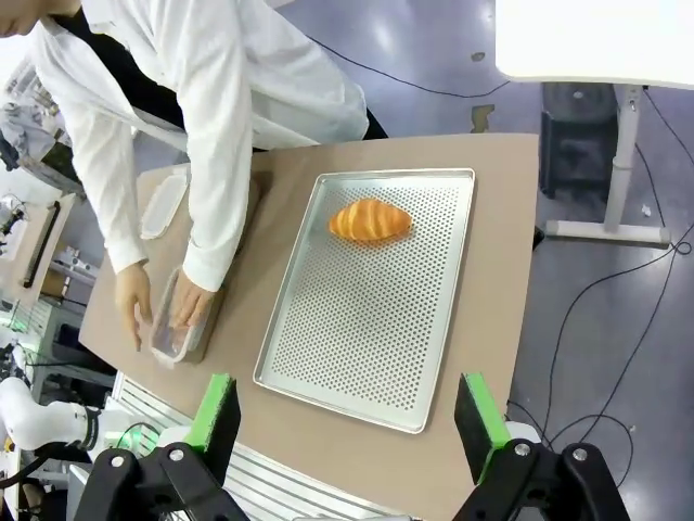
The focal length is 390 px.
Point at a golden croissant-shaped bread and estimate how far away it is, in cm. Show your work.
Position in the image: (370, 220)
Endpoints: (370, 198), (370, 242)
Size in pixels = 242 - 198 = 44 px
Physical size ≈ 7.1 cm
Distance from the camera = focal length * physical size / size in pixels = 390 * 7.1 / 44 = 62.9 cm
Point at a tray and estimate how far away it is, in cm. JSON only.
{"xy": [370, 326], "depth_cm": 58.6}
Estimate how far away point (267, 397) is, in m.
0.62
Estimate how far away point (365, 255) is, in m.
0.64
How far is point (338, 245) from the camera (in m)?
0.67
